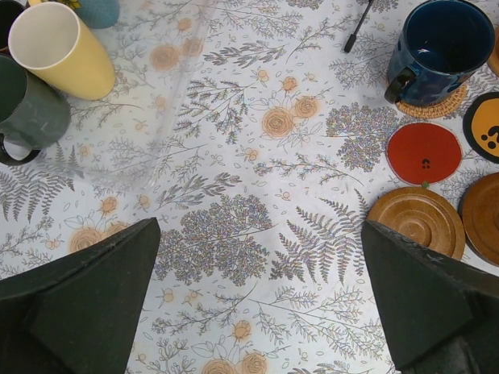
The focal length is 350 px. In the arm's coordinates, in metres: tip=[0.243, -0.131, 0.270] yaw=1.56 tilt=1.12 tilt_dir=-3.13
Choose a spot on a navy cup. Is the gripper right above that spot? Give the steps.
Navy cup: pixel (437, 47)
Going straight down, the gripper lands at: (275, 255)
Gap right in the picture ≈ 0.197 m
Gap up in the picture ≈ 0.241 m
Picture right, in the arm's axes = (cos(yaw), sin(yaw)) = (cos(1.56), sin(1.56)) = (0.011, 1.000)
Picture up, in the arm's axes = (-sin(yaw), cos(yaw)) = (-1.000, 0.011)
Move = gap right * picture right + gap up * picture up = 0.197 * (0.011, 1.000) + 0.241 * (-1.000, 0.011) = (-0.239, 0.200) m
New position = tip + move = (0.243, -0.131) + (-0.239, 0.200) = (0.004, 0.069) m
Length of the move = sqrt((-0.239)^2 + 0.200^2) = 0.312 m
Lined up (within 0.02 m)? 0.312 >= 0.02, so no
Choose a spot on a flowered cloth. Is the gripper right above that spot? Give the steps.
Flowered cloth: pixel (227, 148)
Going straight down, the gripper lands at: (275, 255)
Gap right in the picture ≈ -0.058 m
Gap up in the picture ≈ 0.131 m
Picture right, in the arm's axes = (cos(yaw), sin(yaw)) = (cos(1.56), sin(1.56)) = (0.011, 1.000)
Picture up, in the arm's axes = (-sin(yaw), cos(yaw)) = (-1.000, 0.011)
Move = gap right * picture right + gap up * picture up = -0.058 * (0.011, 1.000) + 0.131 * (-1.000, 0.011) = (-0.132, -0.057) m
New position = tip + move = (0.243, -0.131) + (-0.132, -0.057) = (0.111, -0.188) m
Length of the move = sqrt((-0.132)^2 + (-0.057)^2) = 0.144 m
Lined up (within 0.02 m)? 0.144 >= 0.02, so no
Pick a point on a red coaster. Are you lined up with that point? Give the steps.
Red coaster: pixel (424, 152)
Going straight down, the gripper lands at: (275, 255)
Gap right in the picture ≈ 0.179 m
Gap up in the picture ≈ 0.119 m
Picture right, in the arm's axes = (cos(yaw), sin(yaw)) = (cos(1.56), sin(1.56)) = (0.011, 1.000)
Picture up, in the arm's axes = (-sin(yaw), cos(yaw)) = (-1.000, 0.011)
Move = gap right * picture right + gap up * picture up = 0.179 * (0.011, 1.000) + 0.119 * (-1.000, 0.011) = (-0.117, 0.180) m
New position = tip + move = (0.243, -0.131) + (-0.117, 0.180) = (0.126, 0.049) m
Length of the move = sqrt((-0.117)^2 + 0.180^2) = 0.215 m
Lined up (within 0.02 m)? 0.215 >= 0.02, so no
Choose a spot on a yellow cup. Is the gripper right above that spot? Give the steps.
Yellow cup: pixel (58, 47)
Going straight down, the gripper lands at: (275, 255)
Gap right in the picture ≈ -0.258 m
Gap up in the picture ≈ 0.242 m
Picture right, in the arm's axes = (cos(yaw), sin(yaw)) = (cos(1.56), sin(1.56)) = (0.011, 1.000)
Picture up, in the arm's axes = (-sin(yaw), cos(yaw)) = (-1.000, 0.011)
Move = gap right * picture right + gap up * picture up = -0.258 * (0.011, 1.000) + 0.242 * (-1.000, 0.011) = (-0.245, -0.255) m
New position = tip + move = (0.243, -0.131) + (-0.245, -0.255) = (-0.002, -0.386) m
Length of the move = sqrt((-0.245)^2 + (-0.255)^2) = 0.354 m
Lined up (within 0.02 m)? 0.354 >= 0.02, so no
